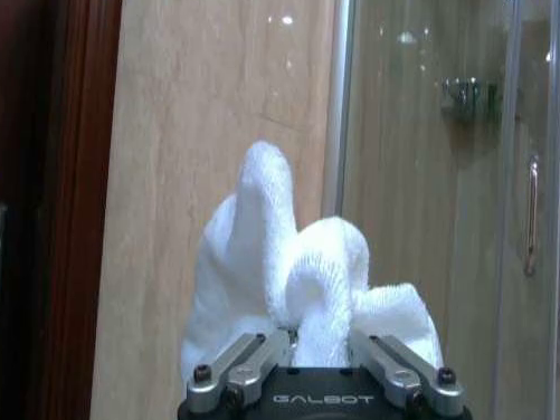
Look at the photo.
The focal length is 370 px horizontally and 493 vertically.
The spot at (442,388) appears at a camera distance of 116 mm.
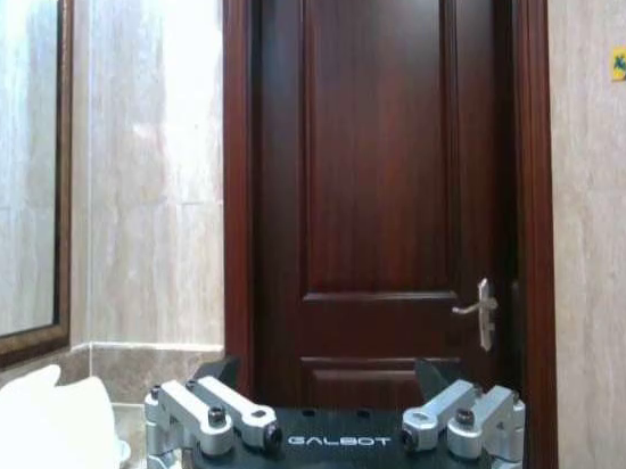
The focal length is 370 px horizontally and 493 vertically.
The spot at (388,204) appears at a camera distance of 1051 mm.
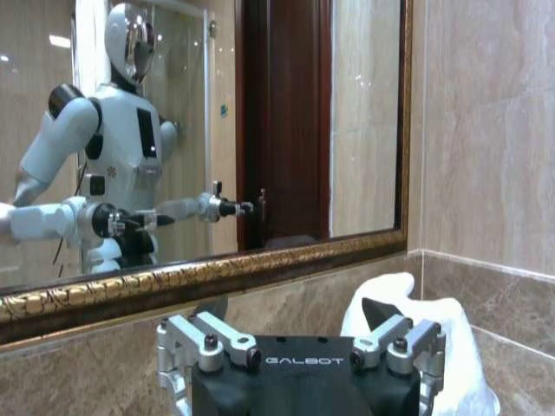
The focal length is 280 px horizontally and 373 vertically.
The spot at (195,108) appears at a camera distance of 1893 mm.
